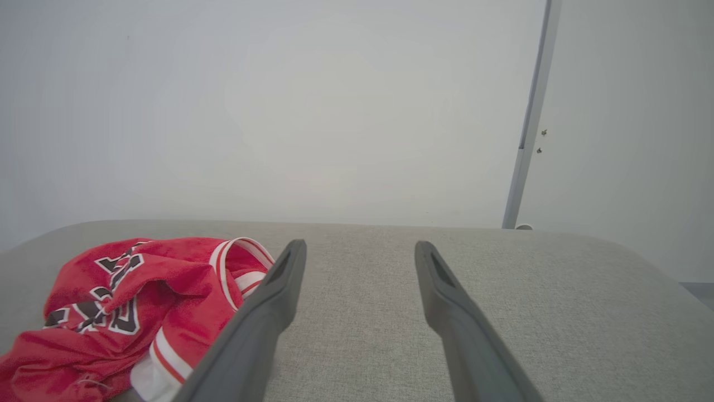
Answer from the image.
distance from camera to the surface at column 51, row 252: 43.0 cm
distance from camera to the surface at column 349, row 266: 34.8 cm
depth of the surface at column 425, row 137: 56.2 cm
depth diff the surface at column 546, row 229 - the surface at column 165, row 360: 46.1 cm
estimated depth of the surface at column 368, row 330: 25.9 cm
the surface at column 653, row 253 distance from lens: 66.1 cm
